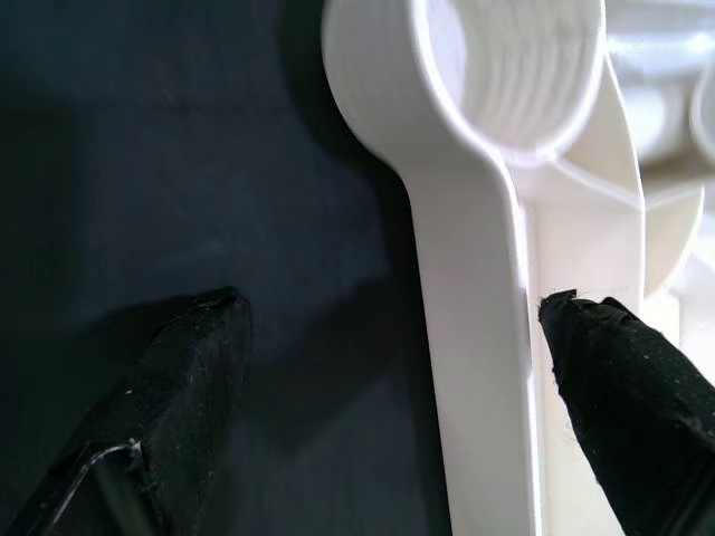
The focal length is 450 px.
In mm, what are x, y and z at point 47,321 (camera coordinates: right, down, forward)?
(-63, 12, 91)

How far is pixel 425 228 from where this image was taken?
116 millimetres

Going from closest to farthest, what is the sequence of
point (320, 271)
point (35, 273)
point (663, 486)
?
point (663, 486), point (35, 273), point (320, 271)

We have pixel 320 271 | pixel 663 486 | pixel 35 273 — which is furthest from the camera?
pixel 320 271

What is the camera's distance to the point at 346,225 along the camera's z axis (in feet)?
0.420

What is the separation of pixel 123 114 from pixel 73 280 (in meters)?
0.036

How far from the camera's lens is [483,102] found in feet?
0.401

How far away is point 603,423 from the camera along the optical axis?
2.98 inches

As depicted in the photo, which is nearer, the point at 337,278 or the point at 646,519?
the point at 646,519

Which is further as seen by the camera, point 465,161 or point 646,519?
point 465,161

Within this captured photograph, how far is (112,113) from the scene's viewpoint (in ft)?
0.305

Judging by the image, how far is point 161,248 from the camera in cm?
10.1

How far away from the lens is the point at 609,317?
0.270 feet

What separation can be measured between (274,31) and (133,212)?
2.14 inches

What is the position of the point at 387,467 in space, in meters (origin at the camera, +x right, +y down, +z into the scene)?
(0.010, 0.070, 0.155)

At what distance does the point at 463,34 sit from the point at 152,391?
0.382 feet

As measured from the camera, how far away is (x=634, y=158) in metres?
0.144

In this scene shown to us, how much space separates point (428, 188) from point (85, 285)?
78 mm

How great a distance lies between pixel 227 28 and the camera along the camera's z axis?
10.3cm

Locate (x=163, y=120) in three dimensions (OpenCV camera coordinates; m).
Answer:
(-0.042, -0.031, 0.099)

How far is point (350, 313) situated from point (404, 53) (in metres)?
0.077

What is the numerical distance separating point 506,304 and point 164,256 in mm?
78

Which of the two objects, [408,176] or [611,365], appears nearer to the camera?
[611,365]
